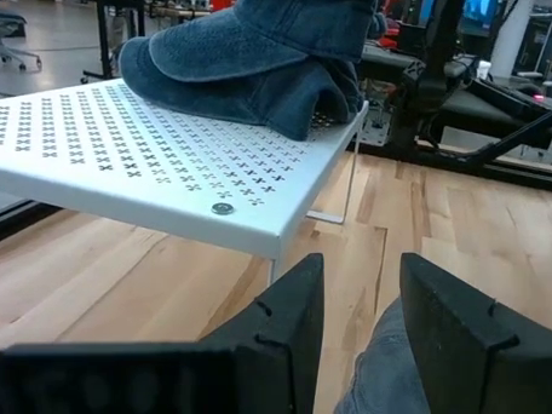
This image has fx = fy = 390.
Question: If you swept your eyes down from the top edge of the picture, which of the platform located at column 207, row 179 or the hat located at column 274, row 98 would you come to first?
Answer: The hat

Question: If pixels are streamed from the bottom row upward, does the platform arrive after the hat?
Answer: No

